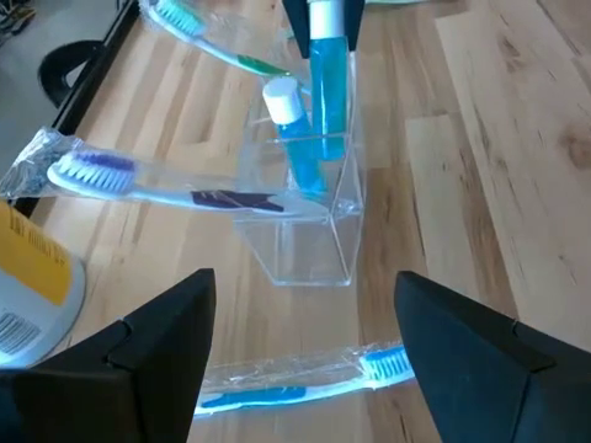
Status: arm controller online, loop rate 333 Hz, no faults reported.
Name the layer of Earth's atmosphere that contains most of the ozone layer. The stratosphere
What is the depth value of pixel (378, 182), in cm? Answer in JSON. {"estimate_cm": 32.2}
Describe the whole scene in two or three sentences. A clear plastic holder stands on a wood-patterned tabletop, with small bottles of blue liquid and wrapped toothbrushes in or around it. Another wrapped toothbrush lies on the table near the black gripper fingers. Part of a white and yellow container shows at the left edge.
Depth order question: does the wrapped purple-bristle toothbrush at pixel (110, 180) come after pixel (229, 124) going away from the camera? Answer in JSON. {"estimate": false}
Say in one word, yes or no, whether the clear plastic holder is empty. No
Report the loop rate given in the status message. The loop rate is 333 Hz.
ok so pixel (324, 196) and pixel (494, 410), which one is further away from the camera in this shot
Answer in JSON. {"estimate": "pixel (324, 196)"}
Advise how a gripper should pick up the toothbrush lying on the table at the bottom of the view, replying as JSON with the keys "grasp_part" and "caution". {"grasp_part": "the middle of the handle", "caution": "close gently, since the loose plastic wrapper may slip"}
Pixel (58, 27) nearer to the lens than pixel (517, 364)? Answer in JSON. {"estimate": false}
